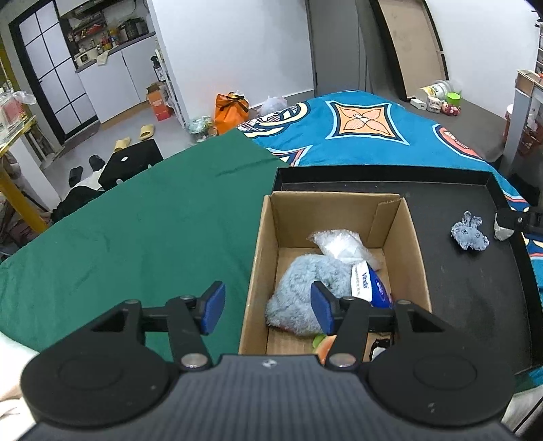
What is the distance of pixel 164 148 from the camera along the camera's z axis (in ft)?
5.111

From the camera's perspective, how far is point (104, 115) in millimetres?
2065

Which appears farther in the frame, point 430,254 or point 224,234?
point 224,234

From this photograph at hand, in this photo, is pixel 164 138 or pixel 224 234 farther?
pixel 164 138

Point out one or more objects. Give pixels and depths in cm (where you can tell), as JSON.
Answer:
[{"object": "grey plush", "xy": [305, 288]}, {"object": "blue patterned cover", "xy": [366, 126], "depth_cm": 53.5}, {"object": "green cloth", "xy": [136, 231], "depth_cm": 44.3}, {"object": "cardboard box", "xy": [261, 258], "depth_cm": 23.8}, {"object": "black tray", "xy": [468, 305], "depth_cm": 24.5}, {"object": "blue tissue pack", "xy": [371, 290], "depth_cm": 21.1}]

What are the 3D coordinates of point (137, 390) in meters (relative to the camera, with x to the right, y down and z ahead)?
(-0.030, 0.038, 0.043)

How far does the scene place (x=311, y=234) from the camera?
313 mm

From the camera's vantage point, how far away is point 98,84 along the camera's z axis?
1.798 meters

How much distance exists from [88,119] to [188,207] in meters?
3.049

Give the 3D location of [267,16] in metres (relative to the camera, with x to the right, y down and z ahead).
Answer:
(-0.005, -1.275, 1.147)

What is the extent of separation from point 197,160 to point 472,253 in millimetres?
574

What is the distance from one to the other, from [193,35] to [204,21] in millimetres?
104

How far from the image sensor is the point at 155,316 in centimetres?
8.7

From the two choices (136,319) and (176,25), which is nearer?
(136,319)

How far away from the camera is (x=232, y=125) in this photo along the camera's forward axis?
133.5 cm

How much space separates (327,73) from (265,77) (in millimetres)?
422

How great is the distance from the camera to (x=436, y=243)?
31.3cm

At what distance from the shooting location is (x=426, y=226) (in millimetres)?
334
